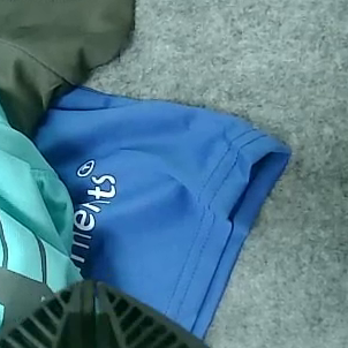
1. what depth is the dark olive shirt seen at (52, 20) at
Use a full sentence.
From where the picture was taken, the dark olive shirt seen at (52, 20) is about 12.9 inches away.
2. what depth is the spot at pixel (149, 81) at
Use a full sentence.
From where the picture was taken, the spot at pixel (149, 81) is about 12.5 inches away.
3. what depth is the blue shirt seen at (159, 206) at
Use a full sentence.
From where the picture was taken, the blue shirt seen at (159, 206) is about 11.2 inches away.
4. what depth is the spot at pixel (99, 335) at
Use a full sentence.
From where the picture was taken, the spot at pixel (99, 335) is about 4.7 inches away.
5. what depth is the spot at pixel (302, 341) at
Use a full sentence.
From where the picture was taken, the spot at pixel (302, 341) is about 10.8 inches away.
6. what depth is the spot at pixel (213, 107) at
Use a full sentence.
From where the picture was taken, the spot at pixel (213, 107) is about 12.2 inches away.
